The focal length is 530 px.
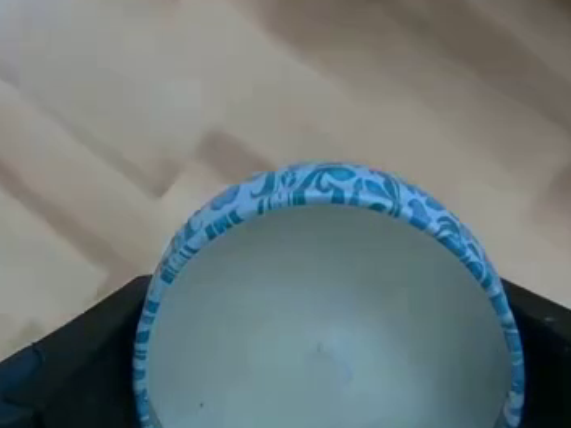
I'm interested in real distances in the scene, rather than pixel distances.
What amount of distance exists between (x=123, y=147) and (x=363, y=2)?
0.405ft

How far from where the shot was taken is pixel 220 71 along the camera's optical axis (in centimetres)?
23.2

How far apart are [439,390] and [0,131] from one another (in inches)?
9.31

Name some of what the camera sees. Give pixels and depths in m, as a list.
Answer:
- small round patterned-rim bowl [327,336]: 0.090 m

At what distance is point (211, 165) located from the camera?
0.238m

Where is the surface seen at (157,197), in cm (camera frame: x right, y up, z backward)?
(-5.9, 0.8, -24.3)

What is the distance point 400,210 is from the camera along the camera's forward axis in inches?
3.01

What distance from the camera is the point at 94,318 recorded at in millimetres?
83

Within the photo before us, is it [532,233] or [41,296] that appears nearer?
[532,233]

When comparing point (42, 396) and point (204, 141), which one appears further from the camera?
point (204, 141)

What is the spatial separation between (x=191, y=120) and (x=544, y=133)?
15.2cm

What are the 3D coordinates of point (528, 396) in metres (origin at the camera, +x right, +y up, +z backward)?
(0.039, -0.029, -0.085)

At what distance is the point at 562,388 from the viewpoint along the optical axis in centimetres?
7.6

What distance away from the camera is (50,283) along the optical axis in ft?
0.834

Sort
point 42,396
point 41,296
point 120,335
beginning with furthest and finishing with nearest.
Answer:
point 41,296
point 120,335
point 42,396

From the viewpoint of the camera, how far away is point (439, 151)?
0.745 ft

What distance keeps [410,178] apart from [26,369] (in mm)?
189

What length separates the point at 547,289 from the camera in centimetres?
23.4
